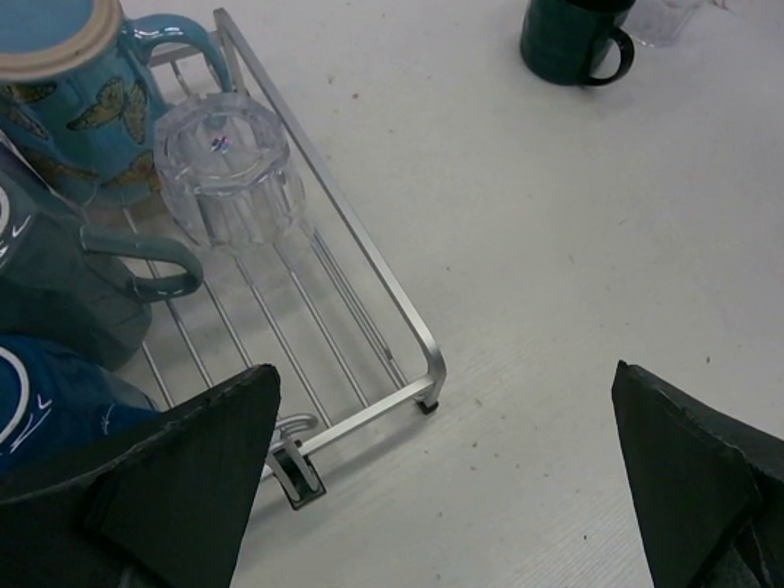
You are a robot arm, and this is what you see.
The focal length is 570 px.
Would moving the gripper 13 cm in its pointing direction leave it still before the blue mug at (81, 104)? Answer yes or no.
Yes
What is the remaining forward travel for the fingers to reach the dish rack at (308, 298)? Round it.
19 cm
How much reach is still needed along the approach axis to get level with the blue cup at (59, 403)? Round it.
4 cm
